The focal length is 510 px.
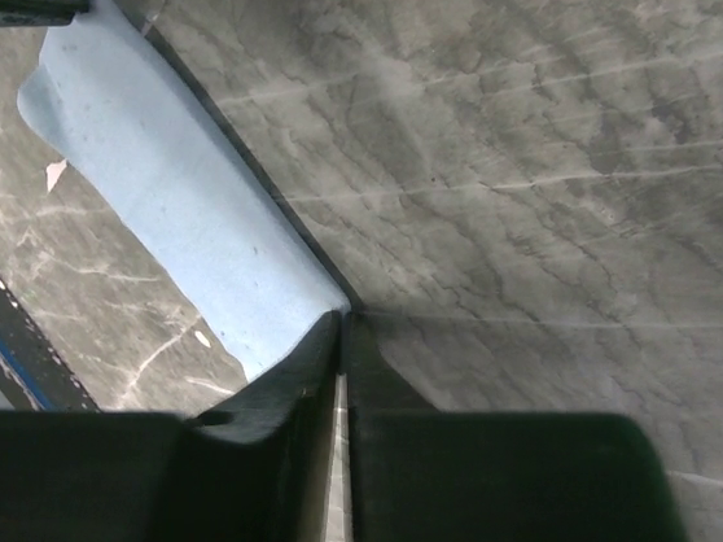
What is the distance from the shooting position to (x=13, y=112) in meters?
0.193

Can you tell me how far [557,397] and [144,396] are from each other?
200 mm

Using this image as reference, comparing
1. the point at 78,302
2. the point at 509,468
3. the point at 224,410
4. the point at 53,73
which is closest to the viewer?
the point at 509,468

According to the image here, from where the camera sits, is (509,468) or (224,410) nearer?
(509,468)

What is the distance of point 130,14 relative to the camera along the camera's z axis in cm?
13.9

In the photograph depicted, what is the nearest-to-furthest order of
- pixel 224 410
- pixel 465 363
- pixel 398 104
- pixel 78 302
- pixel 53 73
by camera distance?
1. pixel 224 410
2. pixel 398 104
3. pixel 465 363
4. pixel 53 73
5. pixel 78 302

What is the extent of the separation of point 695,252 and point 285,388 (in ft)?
0.264

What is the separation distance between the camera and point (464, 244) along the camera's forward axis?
0.121m

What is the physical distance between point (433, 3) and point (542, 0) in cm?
2.1

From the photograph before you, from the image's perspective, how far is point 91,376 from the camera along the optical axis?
0.898 feet

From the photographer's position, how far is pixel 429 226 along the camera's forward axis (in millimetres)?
123

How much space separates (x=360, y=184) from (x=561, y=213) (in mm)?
48

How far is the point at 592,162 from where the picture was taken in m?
0.098

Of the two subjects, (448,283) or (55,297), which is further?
(55,297)

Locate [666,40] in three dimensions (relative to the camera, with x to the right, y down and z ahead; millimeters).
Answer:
(51, -38, 83)

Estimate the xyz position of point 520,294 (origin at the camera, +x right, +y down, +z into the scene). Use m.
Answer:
(0.037, 0.006, 0.120)

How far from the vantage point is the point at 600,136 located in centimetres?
9.5

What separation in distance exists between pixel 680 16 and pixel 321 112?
0.244 ft

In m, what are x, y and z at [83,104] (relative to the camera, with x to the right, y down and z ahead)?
(-0.092, -0.055, 0.165)

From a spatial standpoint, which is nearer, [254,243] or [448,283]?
[448,283]

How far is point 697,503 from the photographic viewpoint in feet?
0.400

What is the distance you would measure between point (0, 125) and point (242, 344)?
13.5cm

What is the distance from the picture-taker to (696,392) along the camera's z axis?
0.358ft
